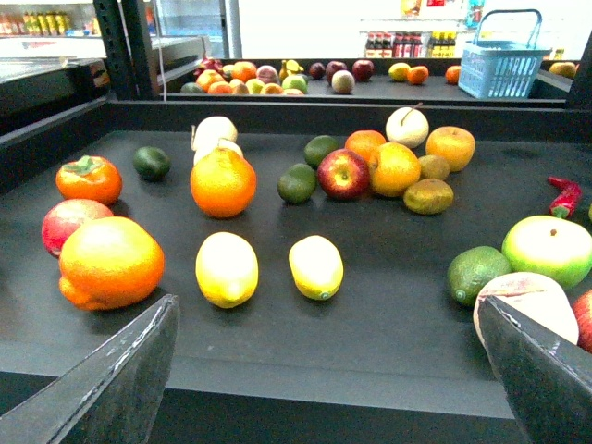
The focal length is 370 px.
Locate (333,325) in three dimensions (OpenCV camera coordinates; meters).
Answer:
(0.038, 0.102, 0.380)

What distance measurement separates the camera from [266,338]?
1.197 feet

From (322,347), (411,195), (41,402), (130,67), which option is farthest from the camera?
(130,67)

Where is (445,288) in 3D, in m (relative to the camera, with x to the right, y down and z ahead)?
(0.174, 0.072, 0.428)

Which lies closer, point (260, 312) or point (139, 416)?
point (139, 416)

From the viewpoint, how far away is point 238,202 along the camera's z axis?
55.9 centimetres

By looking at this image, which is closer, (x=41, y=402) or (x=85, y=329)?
(x=41, y=402)

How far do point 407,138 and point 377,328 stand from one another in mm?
539

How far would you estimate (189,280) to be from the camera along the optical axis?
17.27 inches

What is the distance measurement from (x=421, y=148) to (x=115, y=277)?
0.695 m

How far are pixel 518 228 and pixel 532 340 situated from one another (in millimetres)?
402

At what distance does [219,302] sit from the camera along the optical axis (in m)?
0.380

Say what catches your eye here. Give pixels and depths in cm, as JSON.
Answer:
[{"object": "large orange fruit", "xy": [112, 263], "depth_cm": 35.9}, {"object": "green fruit", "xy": [475, 274], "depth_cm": 38.3}, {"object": "lemon", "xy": [227, 268], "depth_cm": 38.0}]

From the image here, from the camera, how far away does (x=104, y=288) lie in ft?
1.177

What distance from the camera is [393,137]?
0.810 m

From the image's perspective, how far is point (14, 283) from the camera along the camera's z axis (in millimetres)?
437

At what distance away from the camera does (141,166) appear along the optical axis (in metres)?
0.676

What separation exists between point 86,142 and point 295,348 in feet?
2.492
